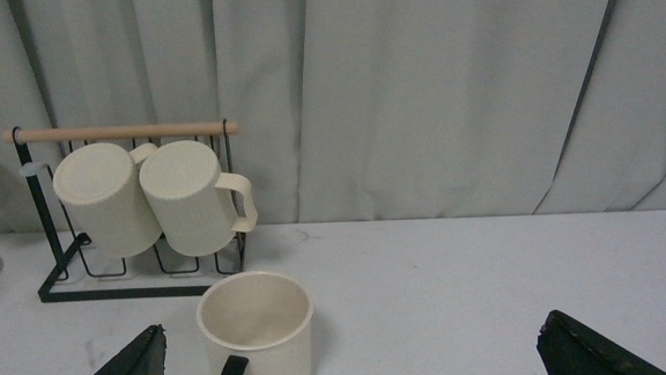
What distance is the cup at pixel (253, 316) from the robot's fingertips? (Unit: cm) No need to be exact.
34 cm from the fingertips.
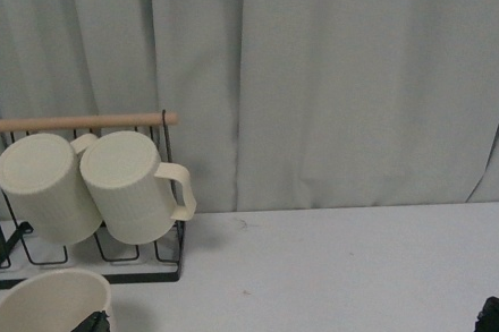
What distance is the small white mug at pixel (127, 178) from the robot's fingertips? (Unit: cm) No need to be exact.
34 cm from the fingertips.
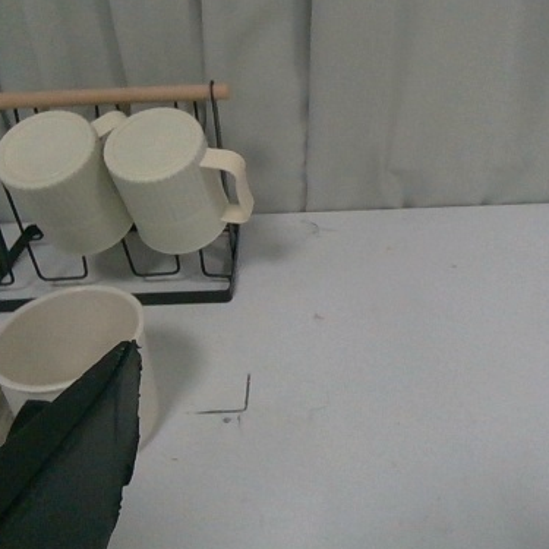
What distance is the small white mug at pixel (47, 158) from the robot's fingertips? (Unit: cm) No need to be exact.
38 cm from the fingertips.
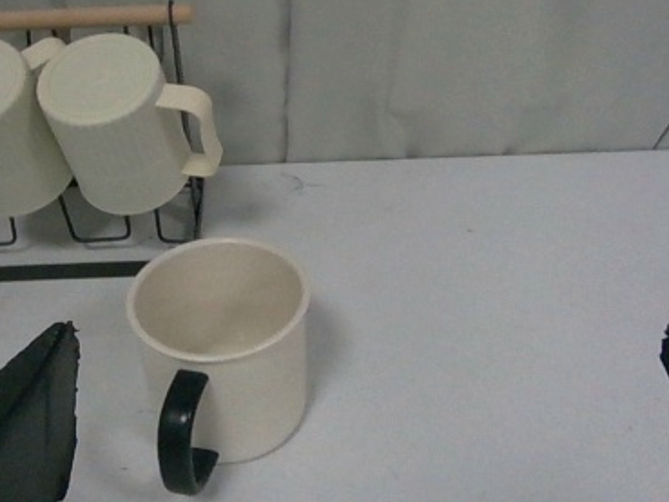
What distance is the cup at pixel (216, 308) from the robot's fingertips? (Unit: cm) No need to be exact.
34 cm from the fingertips.
